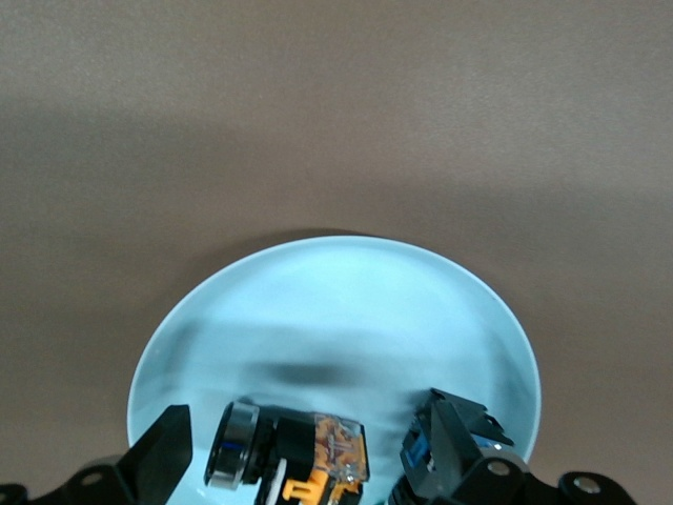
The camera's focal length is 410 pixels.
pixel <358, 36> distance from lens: 6.1 inches
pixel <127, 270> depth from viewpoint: 6.9 inches
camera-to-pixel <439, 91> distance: 6.5 inches
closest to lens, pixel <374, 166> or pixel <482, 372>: Pixel <374, 166>
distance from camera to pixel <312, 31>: 6.1 inches
